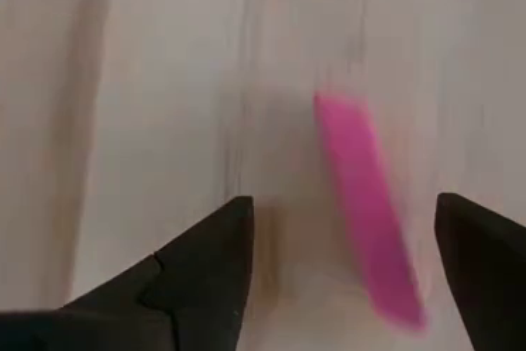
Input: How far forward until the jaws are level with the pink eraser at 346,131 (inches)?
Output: around 0.8in
